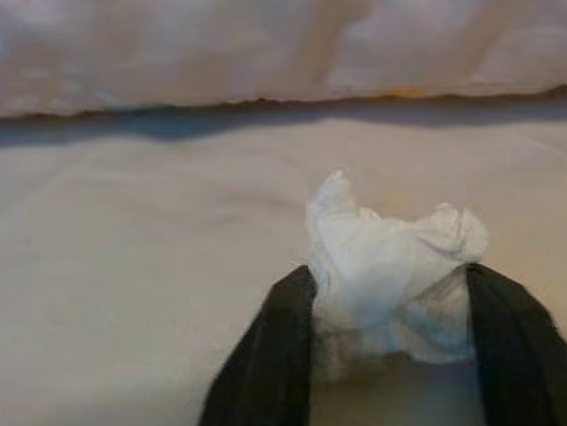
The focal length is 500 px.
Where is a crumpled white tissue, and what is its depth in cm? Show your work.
Position in the image: (389, 253)
Edge pixels: (312, 275), (465, 270)
Apparent size = √((465 − 312)² + (275 − 270)²) = 153 px
Actual size ≈ 2.9 cm
Depth = focal length × actual size ÷ apparent size = 500 × 2.9 ÷ 153 = 9.5 cm
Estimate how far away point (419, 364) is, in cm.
9.7
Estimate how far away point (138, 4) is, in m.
0.121
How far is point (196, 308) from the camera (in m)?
0.113
